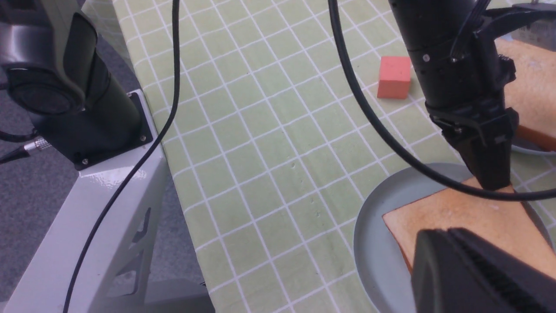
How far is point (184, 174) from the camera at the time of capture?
1.562ft

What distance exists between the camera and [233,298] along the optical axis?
1.324ft

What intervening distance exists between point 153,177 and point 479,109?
0.366 metres

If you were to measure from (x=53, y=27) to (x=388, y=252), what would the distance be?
378 millimetres

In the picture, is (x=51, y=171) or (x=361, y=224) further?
(x=51, y=171)

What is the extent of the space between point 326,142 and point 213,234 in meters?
0.171

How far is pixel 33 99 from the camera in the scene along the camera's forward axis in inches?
14.70

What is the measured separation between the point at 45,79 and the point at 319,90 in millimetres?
303

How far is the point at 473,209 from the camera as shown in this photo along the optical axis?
0.369m

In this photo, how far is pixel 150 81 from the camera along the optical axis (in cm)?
55.1

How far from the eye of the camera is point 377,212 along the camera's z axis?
16.79 inches

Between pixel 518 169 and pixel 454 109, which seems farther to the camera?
pixel 518 169

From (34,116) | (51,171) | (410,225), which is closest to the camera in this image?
(410,225)

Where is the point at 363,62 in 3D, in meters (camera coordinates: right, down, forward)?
(0.102, -0.135, 0.525)

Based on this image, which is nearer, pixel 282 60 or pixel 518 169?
pixel 518 169

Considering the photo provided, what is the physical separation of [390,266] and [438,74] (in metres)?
0.196

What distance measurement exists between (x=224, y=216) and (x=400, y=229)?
0.629 feet

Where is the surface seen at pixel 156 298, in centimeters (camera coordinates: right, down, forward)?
(-23.0, 24.0, 70.1)

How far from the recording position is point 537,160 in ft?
1.430

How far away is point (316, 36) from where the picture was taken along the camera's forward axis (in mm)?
556

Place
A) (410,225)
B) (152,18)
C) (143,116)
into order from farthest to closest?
(152,18) → (143,116) → (410,225)

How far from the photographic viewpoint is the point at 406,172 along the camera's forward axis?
1.411ft

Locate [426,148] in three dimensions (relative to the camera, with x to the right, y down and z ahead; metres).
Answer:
(0.162, -0.017, 0.457)
